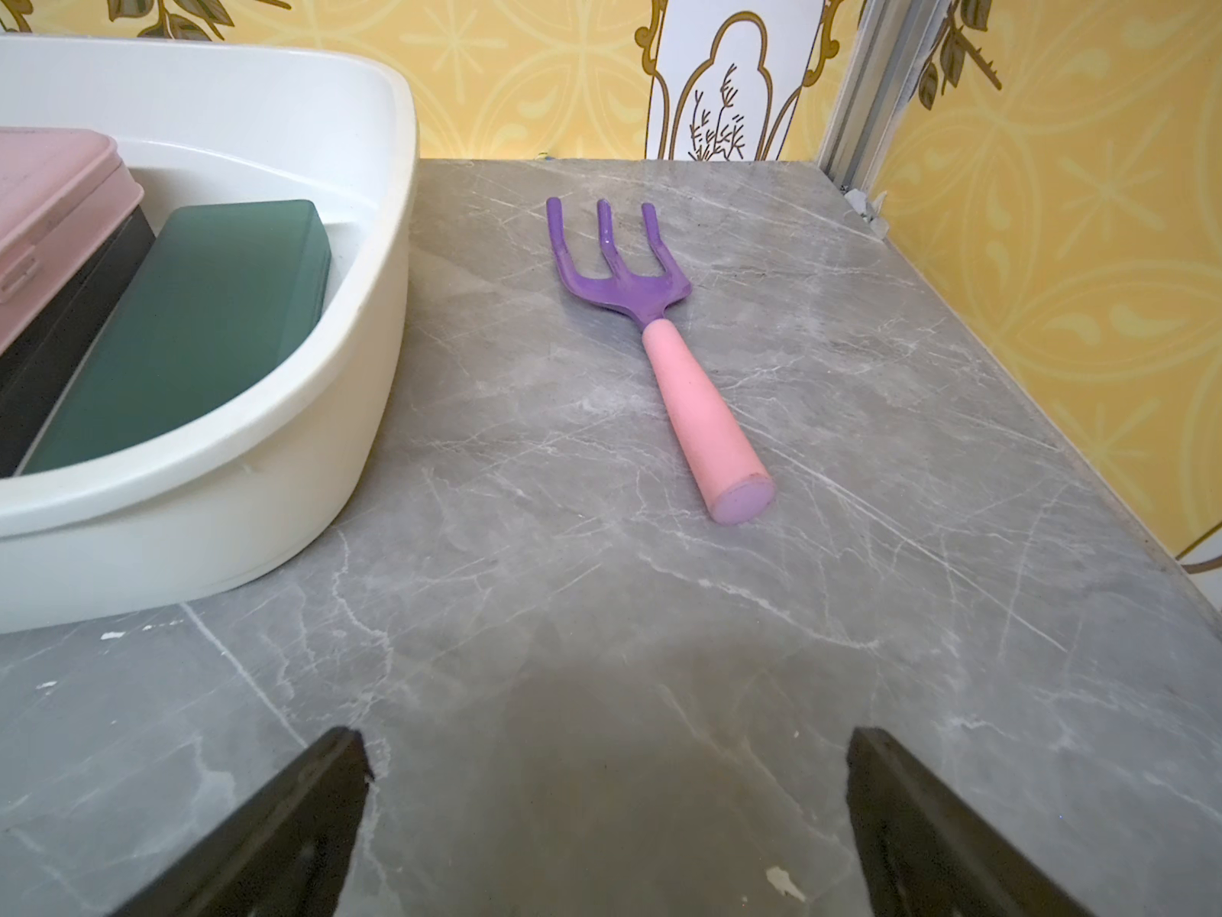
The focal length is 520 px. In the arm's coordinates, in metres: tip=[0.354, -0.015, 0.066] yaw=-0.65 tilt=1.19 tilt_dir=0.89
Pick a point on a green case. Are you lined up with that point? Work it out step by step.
Green case: at (218, 307)
Going straight down, the gripper lands at: (579, 822)
Gap right in the picture ~ -0.159 m
Gap up in the picture ~ 0.164 m
Picture right, in the arm's axes = (cos(yaw), sin(yaw)) = (cos(-0.65), sin(-0.65)) = (0.796, -0.605)
Picture up, in the arm's axes = (-sin(yaw), cos(yaw)) = (0.605, 0.796)
Move = gap right * picture right + gap up * picture up = -0.159 * (0.796, -0.605) + 0.164 * (0.605, 0.796) = (-0.027, 0.227) m
Target = tip + move = (0.354, -0.015) + (-0.027, 0.227) = (0.327, 0.212) m
Distance to move = sqrt((-0.027)**2 + 0.227**2) = 0.229 m
Lined up (within 0.02 m)? 0.229 >= 0.02, so no
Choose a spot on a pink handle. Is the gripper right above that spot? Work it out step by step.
Pink handle: at (732, 479)
Going straight down, the gripper lands at: (579, 822)
Gap right in the picture ~ 0.053 m
Gap up in the picture ~ 0.097 m
Picture right, in the arm's axes = (cos(yaw), sin(yaw)) = (cos(-0.65), sin(-0.65)) = (0.796, -0.605)
Picture up, in the arm's axes = (-sin(yaw), cos(yaw)) = (0.605, 0.796)
Move = gap right * picture right + gap up * picture up = 0.053 * (0.796, -0.605) + 0.097 * (0.605, 0.796) = (0.101, 0.045) m
Target = tip + move = (0.354, -0.015) + (0.101, 0.045) = (0.455, 0.030) m
Distance to move = sqrt(0.101**2 + 0.045**2) = 0.111 m
Lined up (within 0.02 m)? 0.111 >= 0.02, so no
